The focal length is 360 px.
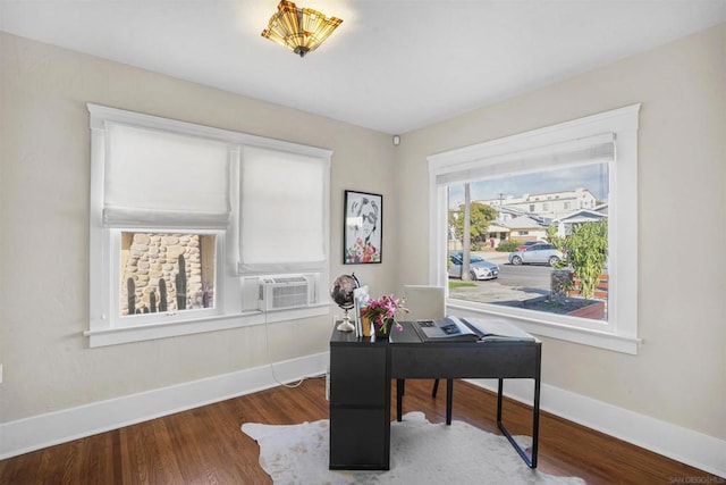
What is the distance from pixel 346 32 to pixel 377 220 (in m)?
2.22

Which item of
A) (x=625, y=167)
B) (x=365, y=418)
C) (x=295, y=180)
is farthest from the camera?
(x=295, y=180)

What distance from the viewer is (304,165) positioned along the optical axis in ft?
11.6

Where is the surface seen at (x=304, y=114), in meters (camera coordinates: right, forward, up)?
(-0.58, 3.56, 1.27)

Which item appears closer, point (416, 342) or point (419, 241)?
point (416, 342)

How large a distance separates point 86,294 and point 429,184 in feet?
10.4

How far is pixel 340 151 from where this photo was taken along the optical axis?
3.85 meters

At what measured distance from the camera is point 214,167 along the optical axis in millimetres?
3004

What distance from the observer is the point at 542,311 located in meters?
3.10

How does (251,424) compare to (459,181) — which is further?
(459,181)

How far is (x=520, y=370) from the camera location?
7.04 feet

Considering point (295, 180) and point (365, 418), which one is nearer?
point (365, 418)

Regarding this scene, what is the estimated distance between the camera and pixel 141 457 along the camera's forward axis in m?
2.24

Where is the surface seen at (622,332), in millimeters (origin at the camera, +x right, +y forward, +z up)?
(1829, 2529, -632)

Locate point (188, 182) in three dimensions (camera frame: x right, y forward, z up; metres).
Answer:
(-1.39, 2.87, 0.48)

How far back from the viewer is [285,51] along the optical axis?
2.45 m

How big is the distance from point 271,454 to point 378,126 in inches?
128

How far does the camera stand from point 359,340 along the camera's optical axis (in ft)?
6.95

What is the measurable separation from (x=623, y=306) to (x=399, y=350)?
1.68m

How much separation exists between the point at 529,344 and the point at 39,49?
3.62m

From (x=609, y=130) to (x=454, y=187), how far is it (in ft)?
4.97

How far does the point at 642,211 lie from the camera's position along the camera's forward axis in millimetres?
2457

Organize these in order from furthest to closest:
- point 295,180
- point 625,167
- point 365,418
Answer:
point 295,180 → point 625,167 → point 365,418
